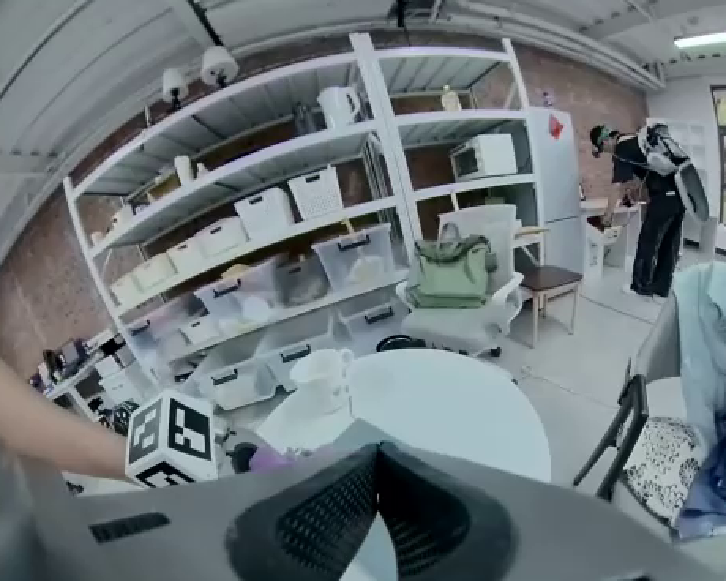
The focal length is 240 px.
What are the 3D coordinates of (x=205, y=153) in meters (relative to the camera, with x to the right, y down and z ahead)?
(-1.198, -1.069, 1.587)

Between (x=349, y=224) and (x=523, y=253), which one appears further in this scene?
(x=523, y=253)

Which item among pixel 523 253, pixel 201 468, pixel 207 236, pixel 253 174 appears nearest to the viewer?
pixel 201 468

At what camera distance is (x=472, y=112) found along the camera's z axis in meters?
1.194

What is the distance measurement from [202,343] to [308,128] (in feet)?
4.412

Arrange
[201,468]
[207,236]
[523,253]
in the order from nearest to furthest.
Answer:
1. [201,468]
2. [207,236]
3. [523,253]

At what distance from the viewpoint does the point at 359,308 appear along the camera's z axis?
1473 mm

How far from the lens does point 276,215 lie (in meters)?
1.260

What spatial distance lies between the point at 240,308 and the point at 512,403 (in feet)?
4.366

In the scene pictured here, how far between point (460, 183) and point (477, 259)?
1.721 ft

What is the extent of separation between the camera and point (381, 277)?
1416mm

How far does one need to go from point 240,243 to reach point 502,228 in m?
1.362

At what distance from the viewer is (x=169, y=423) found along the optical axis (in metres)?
0.154

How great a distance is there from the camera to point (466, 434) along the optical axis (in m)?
0.283

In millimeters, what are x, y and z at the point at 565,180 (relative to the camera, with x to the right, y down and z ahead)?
(1504, -899, 1412)

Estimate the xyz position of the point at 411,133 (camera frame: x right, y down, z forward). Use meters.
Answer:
(0.295, -1.041, 1.441)

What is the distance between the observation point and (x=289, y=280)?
1311 millimetres

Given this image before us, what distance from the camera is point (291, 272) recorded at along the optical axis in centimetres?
128.7

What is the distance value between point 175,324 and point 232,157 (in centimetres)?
127.1

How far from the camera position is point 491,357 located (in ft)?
4.263

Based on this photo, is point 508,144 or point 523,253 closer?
point 508,144

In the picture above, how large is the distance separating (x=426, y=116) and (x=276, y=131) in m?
1.099
